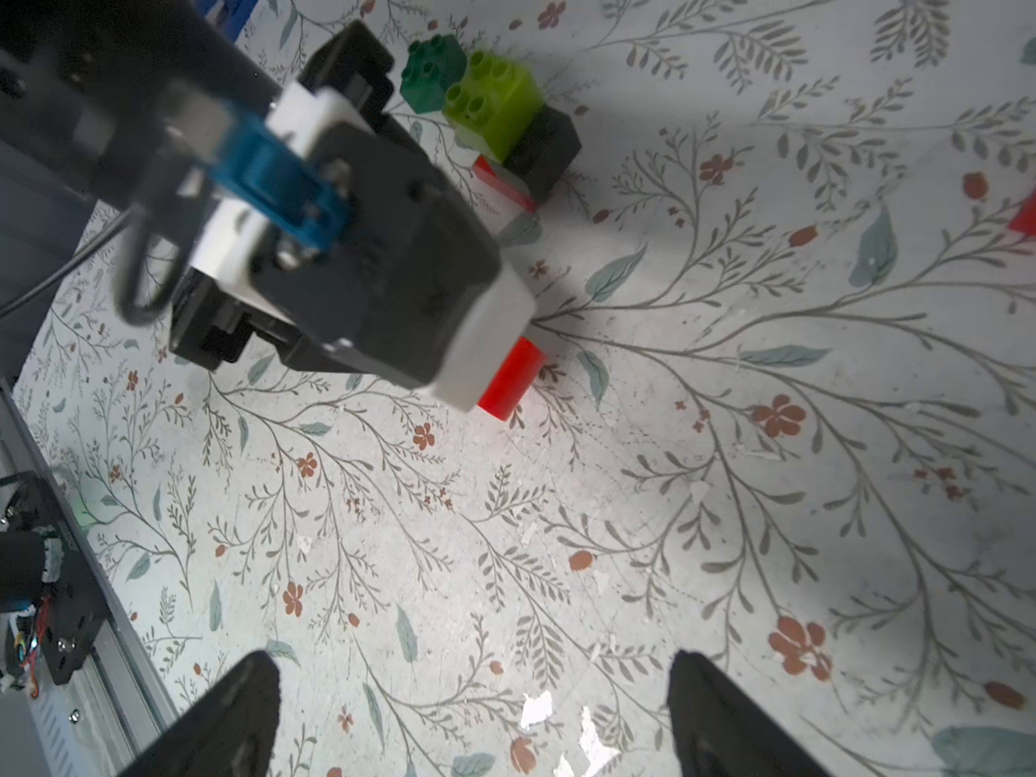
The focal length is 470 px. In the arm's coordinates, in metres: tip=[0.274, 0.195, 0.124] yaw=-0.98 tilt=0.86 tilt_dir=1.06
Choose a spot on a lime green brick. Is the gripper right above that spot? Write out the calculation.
Lime green brick: pixel (493, 103)
Spot straight below the gripper: (612, 618)
Offset right in the image ≈ -0.023 m
Offset up in the image ≈ 0.199 m
Image right, in the arm's axes = (cos(yaw), sin(yaw)) = (cos(-0.98), sin(-0.98)) = (0.557, -0.830)
Image up, in the arm's axes = (-sin(yaw), cos(yaw)) = (0.830, 0.557)
Move = offset right * image right + offset up * image up = -0.023 * (0.557, -0.830) + 0.199 * (0.830, 0.557) = (0.152, 0.130) m
Target = tip + move = (0.274, 0.195) + (0.152, 0.130) = (0.426, 0.325) m
Distance to move = sqrt(0.152^2 + 0.130^2) = 0.200 m
Lined up (within 0.02 m)? 0.200 >= 0.02, so no
